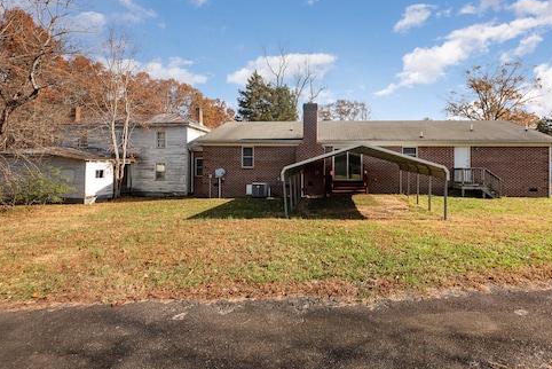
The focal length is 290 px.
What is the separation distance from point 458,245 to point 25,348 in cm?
752

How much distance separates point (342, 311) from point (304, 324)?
24.3 inches

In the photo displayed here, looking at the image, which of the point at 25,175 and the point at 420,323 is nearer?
the point at 420,323

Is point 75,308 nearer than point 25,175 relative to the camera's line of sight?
Yes

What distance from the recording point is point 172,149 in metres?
19.6

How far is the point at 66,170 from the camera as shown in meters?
17.6

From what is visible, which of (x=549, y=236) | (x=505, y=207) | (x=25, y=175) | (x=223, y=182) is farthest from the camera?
(x=223, y=182)

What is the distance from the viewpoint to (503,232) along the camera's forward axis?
24.7 feet

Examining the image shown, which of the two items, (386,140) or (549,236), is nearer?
(549,236)

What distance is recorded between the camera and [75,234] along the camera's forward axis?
936 cm

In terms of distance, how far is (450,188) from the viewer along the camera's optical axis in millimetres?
15933

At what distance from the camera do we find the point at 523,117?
92.5ft

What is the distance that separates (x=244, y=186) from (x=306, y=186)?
3.80m

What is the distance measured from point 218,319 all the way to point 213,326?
0.17 m

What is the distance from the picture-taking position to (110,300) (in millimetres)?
4816

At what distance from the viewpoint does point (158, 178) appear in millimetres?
19959

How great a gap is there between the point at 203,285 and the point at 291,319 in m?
1.84

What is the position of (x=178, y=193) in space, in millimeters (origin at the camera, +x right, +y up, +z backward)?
(-6182, -459, -19671)

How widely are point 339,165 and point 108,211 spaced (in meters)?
11.7

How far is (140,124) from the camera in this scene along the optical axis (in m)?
19.5

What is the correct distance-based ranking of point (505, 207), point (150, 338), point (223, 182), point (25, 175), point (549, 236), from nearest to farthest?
point (150, 338), point (549, 236), point (505, 207), point (25, 175), point (223, 182)

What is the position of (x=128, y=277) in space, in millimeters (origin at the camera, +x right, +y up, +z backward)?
(-2569, -1633, -5633)

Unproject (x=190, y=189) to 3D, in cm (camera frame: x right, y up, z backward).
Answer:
(-551, -25, -2006)
